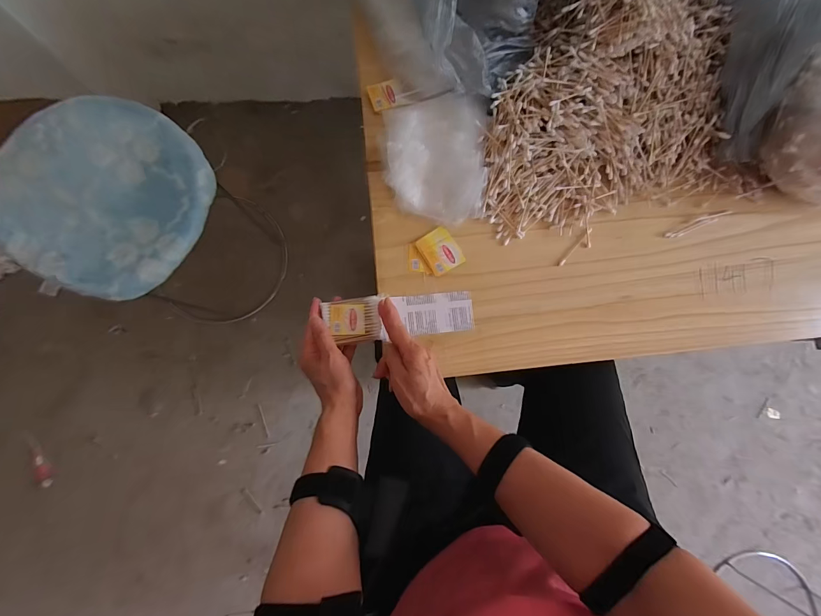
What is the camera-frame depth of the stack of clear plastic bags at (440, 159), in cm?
48.0
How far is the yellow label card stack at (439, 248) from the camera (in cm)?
48.5
